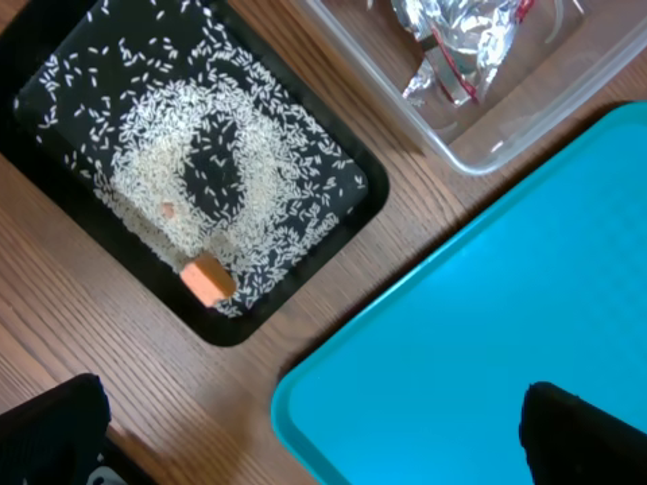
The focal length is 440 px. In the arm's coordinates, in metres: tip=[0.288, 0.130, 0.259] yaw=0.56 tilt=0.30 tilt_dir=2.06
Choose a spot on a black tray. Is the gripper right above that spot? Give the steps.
Black tray: pixel (227, 330)
Going straight down, the gripper lands at: (307, 235)
Offset right in the image ~ -0.066 m
Offset up in the image ~ -0.080 m
Image right, in the arm's axes = (cos(yaw), sin(yaw)) = (cos(0.56), sin(0.56)) = (0.847, 0.531)
Image up, in the arm's axes = (-sin(yaw), cos(yaw)) = (-0.531, 0.847)
Move = offset right * image right + offset up * image up = -0.066 * (0.847, 0.531) + (-0.080) * (-0.531, 0.847) = (-0.013, -0.103) m
New position = tip + move = (0.288, 0.130) + (-0.013, -0.103) = (0.275, 0.027) m
Distance to move = sqrt((-0.013)**2 + (-0.103)**2) = 0.104 m
Lined up (within 0.02 m)? 0.104 >= 0.02, so no
